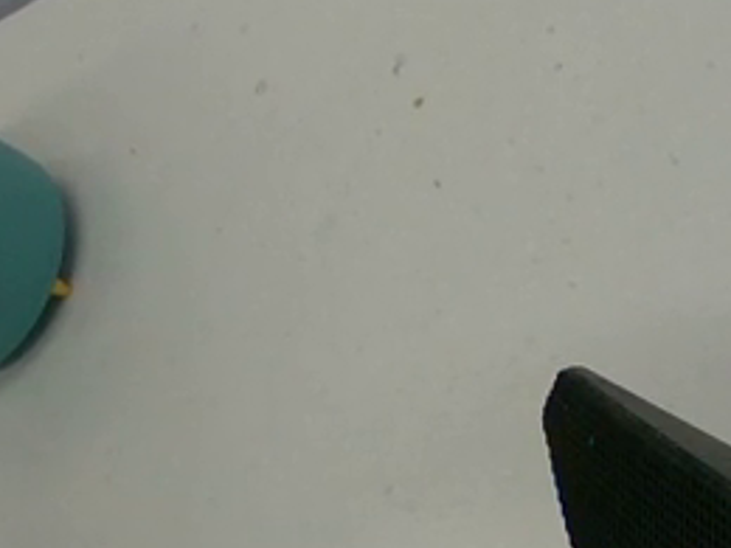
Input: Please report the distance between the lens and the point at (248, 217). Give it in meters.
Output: 0.574 m.
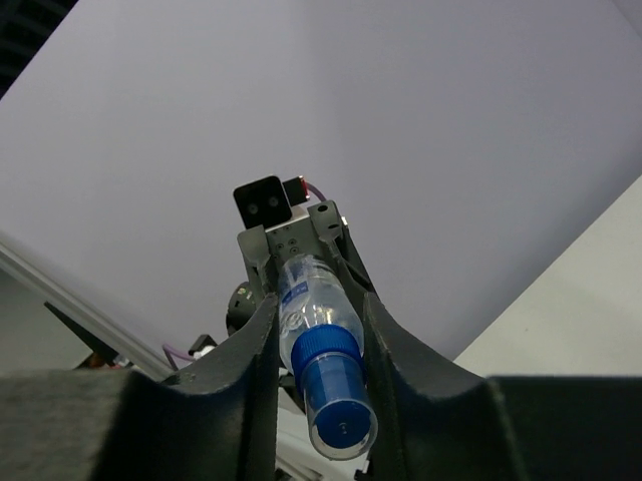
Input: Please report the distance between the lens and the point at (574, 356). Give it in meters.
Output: 0.554 m.
